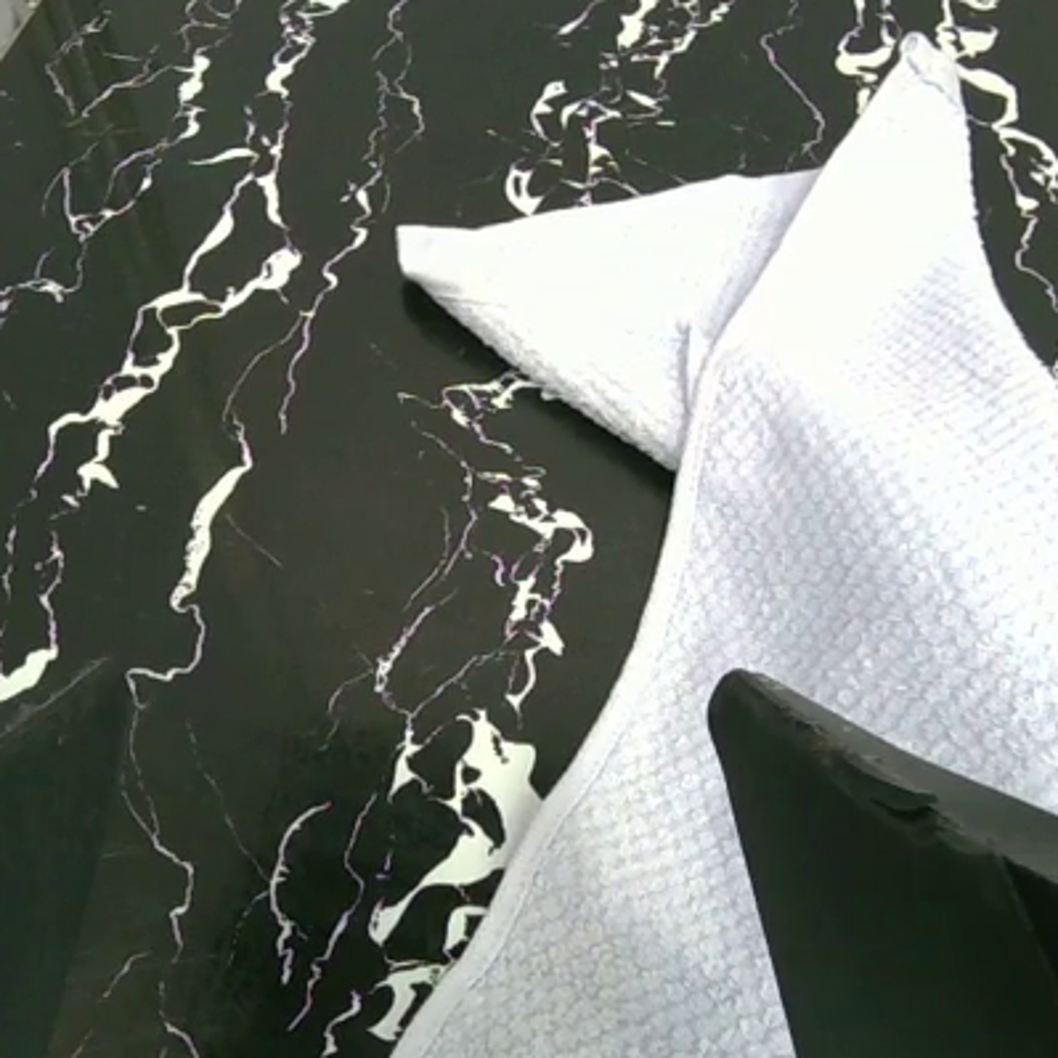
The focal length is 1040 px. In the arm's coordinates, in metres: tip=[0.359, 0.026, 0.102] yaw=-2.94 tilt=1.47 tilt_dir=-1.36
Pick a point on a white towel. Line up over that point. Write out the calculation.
White towel: at (804, 338)
Spot straight below the gripper: (438, 902)
Offset right in the picture ≈ 0.100 m
Offset up in the picture ≈ 0.147 m
Picture right, in the arm's axes = (cos(yaw), sin(yaw)) = (cos(-2.94), sin(-2.94)) = (-0.980, -0.200)
Picture up, in the arm's axes = (-sin(yaw), cos(yaw)) = (0.200, -0.980)
Move = offset right × picture right + offset up × picture up = 0.100 × (-0.980, -0.200) + 0.147 × (0.200, -0.980) = (-0.069, -0.164) m
New position = tip + move = (0.359, 0.026) + (-0.069, -0.164) = (0.290, -0.138) m
Length of the move = √((-0.069)² + (-0.164)²) = 0.178 m
Lined up already (within 0.02 m)? 0.178 ≥ 0.02, so no
